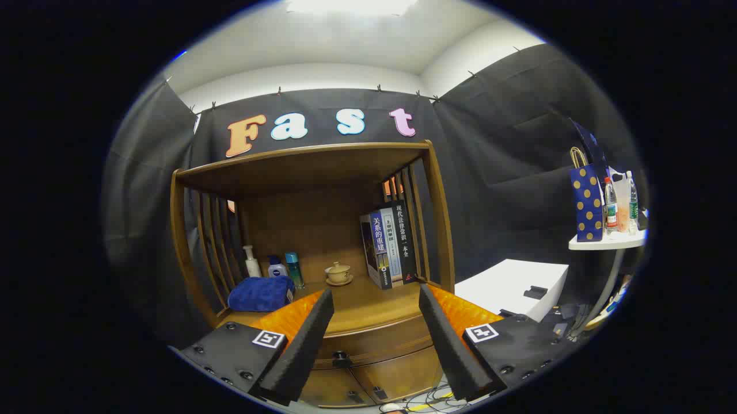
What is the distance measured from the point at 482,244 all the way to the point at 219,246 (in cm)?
151.4

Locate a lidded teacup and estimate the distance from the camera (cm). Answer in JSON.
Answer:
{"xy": [339, 272], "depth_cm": 56.7}

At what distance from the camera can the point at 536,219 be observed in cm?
83.0

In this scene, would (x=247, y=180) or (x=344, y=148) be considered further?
(x=247, y=180)

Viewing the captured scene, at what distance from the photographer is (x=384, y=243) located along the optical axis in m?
0.515

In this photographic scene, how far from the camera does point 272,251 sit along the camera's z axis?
1.995ft

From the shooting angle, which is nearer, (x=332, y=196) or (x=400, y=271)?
(x=400, y=271)

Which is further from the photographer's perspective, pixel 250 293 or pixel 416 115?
pixel 416 115

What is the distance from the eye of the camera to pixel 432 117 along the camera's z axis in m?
1.542

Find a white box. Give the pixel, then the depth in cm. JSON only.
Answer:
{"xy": [509, 284], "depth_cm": 52.9}

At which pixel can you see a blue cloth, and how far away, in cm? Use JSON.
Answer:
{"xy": [261, 293], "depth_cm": 39.7}

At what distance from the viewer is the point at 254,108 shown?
1.012 metres

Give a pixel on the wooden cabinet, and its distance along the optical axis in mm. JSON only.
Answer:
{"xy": [322, 241], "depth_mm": 666}

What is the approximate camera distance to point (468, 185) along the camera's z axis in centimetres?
132.7

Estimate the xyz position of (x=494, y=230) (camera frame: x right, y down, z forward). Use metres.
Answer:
(0.849, 0.129, 1.138)

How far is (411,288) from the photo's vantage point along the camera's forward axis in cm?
48.3

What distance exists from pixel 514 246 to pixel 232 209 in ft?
5.019

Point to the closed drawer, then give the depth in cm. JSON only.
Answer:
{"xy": [374, 345], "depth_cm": 31.6}

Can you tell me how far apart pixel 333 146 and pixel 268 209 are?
43.3cm

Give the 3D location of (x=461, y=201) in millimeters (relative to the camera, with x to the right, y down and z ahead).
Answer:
(709, -125, 1416)

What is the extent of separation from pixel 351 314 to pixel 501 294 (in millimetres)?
505

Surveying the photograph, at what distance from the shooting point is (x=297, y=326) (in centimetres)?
8.3
